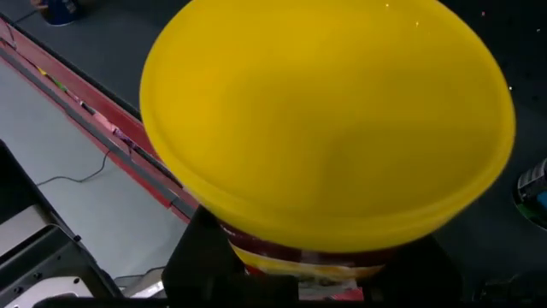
In the depth comparison of the spot at pixel column 78, row 137 and the spot at pixel column 515, row 22, the closer one is the spot at pixel column 515, row 22.
Comparing the spot at pixel column 128, row 220 with the spot at pixel column 24, row 131, the nearer to the camera is the spot at pixel column 128, row 220.
The real-world distance between the spot at pixel column 102, row 211 and the spot at pixel column 75, row 168 is approximately 0.31 m.
Between the spot at pixel column 523, row 126 and the spot at pixel column 75, row 168, the object deeper in the scene is the spot at pixel column 75, row 168.
Measured from the camera, the spot at pixel column 102, row 211 is 1.32 m away.
The Euclidean distance from the spot at pixel column 515, row 22 to the spot at pixel column 78, row 137 measures 1.79 m.
